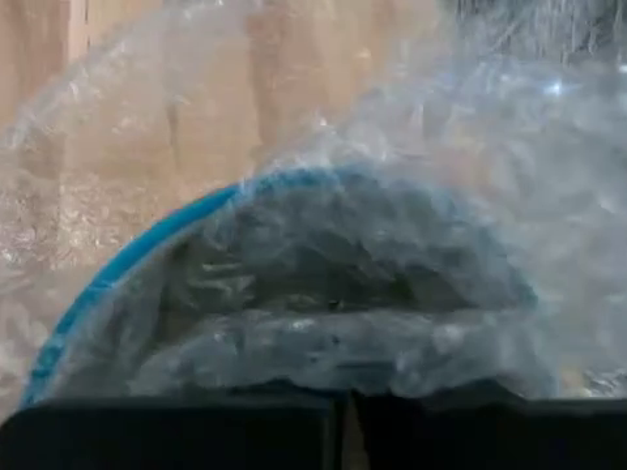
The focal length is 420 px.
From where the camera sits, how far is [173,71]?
21.7 cm

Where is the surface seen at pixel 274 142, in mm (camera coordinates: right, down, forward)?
(-20, -47, 217)

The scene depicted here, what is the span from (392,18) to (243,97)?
130 mm

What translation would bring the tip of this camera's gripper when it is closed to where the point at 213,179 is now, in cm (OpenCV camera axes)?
(-5.6, -4.6, 8.8)

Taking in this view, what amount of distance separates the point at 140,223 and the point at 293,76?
12.1 cm

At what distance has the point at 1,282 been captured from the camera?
15.6cm

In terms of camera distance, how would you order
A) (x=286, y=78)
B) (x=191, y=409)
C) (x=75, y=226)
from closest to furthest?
1. (x=191, y=409)
2. (x=75, y=226)
3. (x=286, y=78)

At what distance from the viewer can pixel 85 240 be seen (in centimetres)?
17.0

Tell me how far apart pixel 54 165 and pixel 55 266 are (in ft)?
0.15

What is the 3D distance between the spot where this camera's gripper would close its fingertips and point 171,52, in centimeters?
18.2

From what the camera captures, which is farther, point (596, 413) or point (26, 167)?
point (26, 167)

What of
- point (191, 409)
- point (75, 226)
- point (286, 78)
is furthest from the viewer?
point (286, 78)

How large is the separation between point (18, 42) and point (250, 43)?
113 mm

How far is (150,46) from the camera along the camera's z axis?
0.722 ft

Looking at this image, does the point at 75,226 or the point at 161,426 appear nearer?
the point at 161,426

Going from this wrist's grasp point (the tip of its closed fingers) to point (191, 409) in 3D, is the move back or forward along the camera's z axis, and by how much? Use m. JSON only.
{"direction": "back", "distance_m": 0.075}

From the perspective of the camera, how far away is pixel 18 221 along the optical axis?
16.6 cm

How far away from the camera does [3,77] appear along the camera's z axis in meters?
0.19

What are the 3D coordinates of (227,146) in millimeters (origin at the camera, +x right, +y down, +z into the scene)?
(-42, -43, 207)

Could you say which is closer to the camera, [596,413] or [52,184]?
[596,413]

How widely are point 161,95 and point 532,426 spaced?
0.21m

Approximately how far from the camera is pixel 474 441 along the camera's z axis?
0.04 metres

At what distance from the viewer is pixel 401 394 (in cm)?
6.4

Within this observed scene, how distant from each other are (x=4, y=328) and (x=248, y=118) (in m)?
0.14

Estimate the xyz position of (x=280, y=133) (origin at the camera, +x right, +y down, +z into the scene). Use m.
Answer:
(-0.017, -0.053, 0.220)

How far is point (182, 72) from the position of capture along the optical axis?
218 mm
